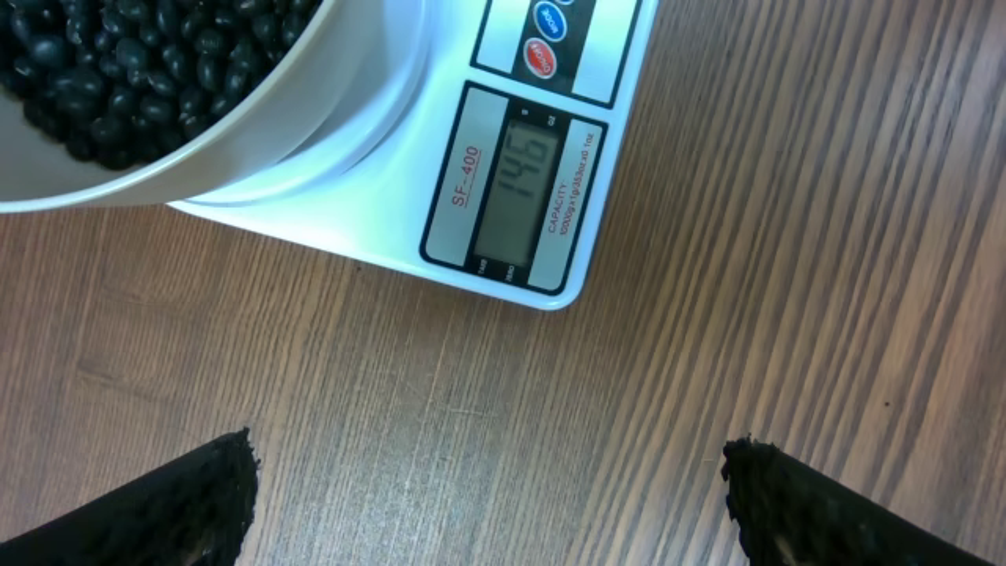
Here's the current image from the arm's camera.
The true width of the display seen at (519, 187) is 2.0 cm.
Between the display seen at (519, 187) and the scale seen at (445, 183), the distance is 2.7 cm.
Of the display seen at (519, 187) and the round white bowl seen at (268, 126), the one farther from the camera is the display.
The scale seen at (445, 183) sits 18.6 cm from the camera.
